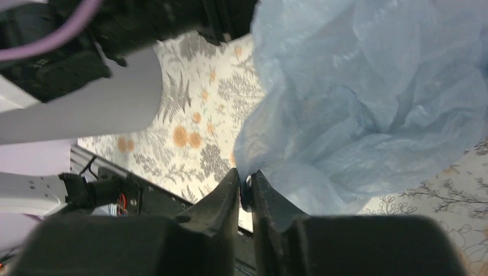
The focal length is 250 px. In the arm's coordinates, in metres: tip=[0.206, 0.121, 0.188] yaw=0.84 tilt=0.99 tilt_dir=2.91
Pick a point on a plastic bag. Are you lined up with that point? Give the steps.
Plastic bag: pixel (368, 117)
Where the gripper would land if lowered straight down: (292, 160)
Offset right in the image ≈ 0.042 m
Offset up in the image ≈ 0.035 m
Image right, in the arm's axes = (cos(yaw), sin(yaw)) = (cos(0.84), sin(0.84)) = (0.667, 0.745)
Image up, in the arm's axes = (-sin(yaw), cos(yaw)) = (-0.745, 0.667)
Move = offset right * image right + offset up * image up = 0.042 * (0.667, 0.745) + 0.035 * (-0.745, 0.667) = (0.002, 0.055) m
Goal = tip + move = (0.206, 0.121) + (0.002, 0.055) = (0.208, 0.176) m
Distance to move = sqrt(0.002^2 + 0.055^2) = 0.055 m
Lined up (within 0.02 m)? 0.055 >= 0.02, so no
